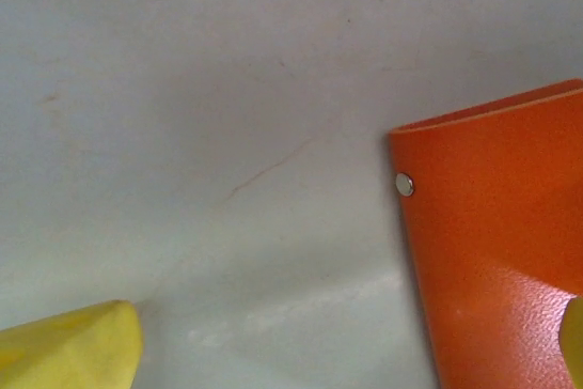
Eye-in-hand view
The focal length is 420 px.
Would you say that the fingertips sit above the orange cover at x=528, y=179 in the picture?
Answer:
No.
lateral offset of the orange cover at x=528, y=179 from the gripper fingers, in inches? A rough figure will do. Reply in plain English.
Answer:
Taken left-right from the claw, the orange cover at x=528, y=179 is located 2 inches right.
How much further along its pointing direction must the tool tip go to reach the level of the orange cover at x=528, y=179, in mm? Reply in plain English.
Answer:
Counting only the direction the gripper points, the orange cover at x=528, y=179 is ahead of the jaw tips by 29 millimetres.
